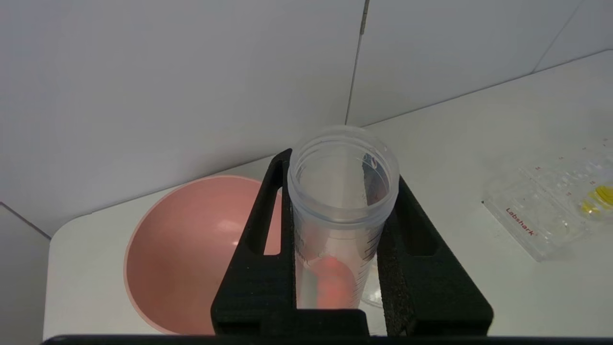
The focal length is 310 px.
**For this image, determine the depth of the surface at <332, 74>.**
Looks like 363mm.

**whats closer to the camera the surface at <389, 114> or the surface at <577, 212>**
The surface at <577, 212> is in front.

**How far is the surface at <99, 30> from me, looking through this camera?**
Depth: 234mm.

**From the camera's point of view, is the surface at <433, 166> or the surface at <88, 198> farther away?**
Probably the surface at <433, 166>.

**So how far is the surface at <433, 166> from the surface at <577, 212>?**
164mm or so.

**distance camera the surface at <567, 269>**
Somewhere near 336mm.

